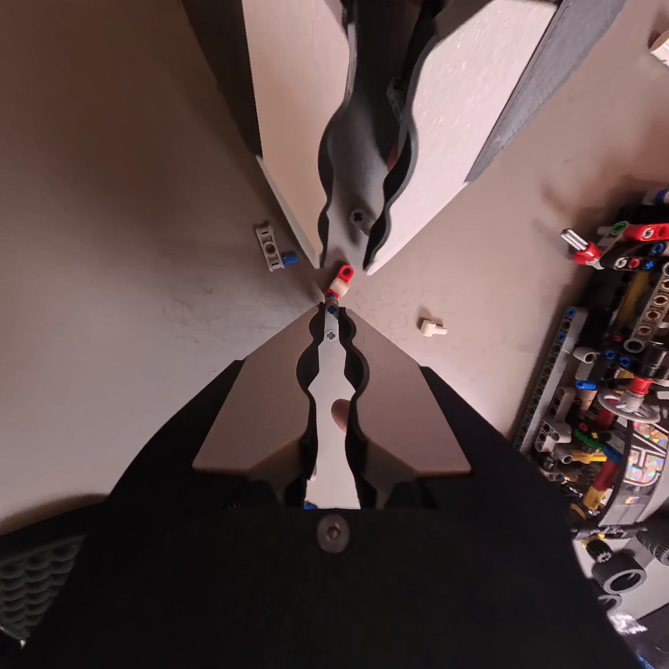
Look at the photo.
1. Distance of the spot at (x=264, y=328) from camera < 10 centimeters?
no
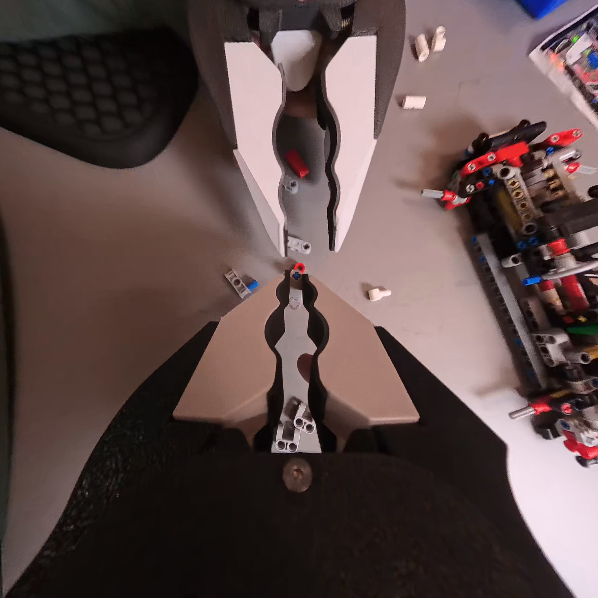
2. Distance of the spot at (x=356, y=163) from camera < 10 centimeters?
no
